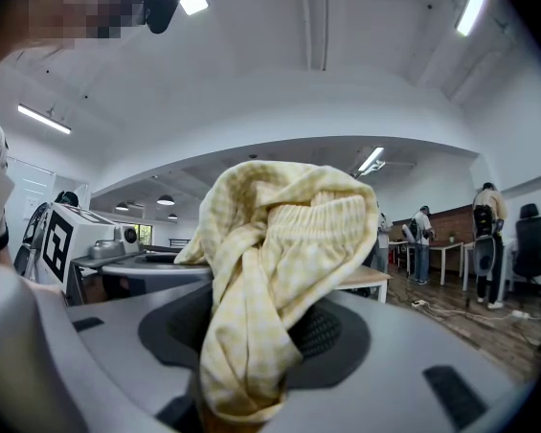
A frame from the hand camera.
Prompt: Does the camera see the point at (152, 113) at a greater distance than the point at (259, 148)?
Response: Yes

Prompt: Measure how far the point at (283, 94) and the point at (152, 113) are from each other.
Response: Between the point at (283, 94) and the point at (152, 113), the distance is 230 cm.

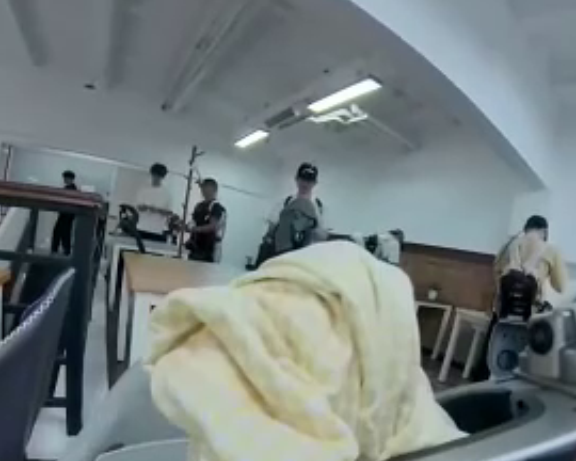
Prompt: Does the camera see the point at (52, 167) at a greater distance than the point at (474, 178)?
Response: Yes

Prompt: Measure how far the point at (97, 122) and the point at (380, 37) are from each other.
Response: Between the point at (97, 122) and the point at (380, 37), the distance is 509 cm.

